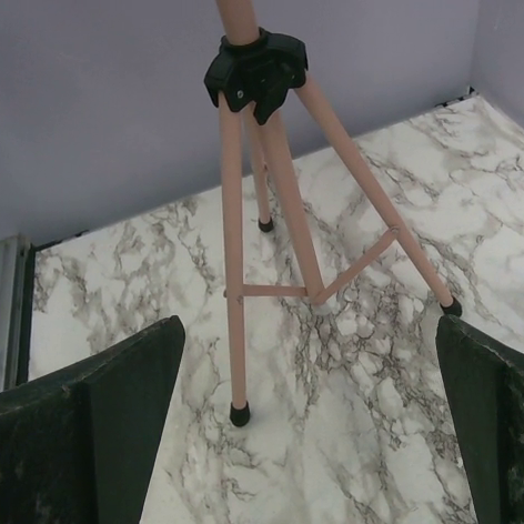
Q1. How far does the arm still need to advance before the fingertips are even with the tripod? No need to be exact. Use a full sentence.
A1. The tripod lies ahead of the gripper tips, along the gripper axis, by 16 cm.

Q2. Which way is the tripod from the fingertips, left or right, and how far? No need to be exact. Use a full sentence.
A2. The left/right gap between the gripper fingers and the tripod measures 3 cm to the left.

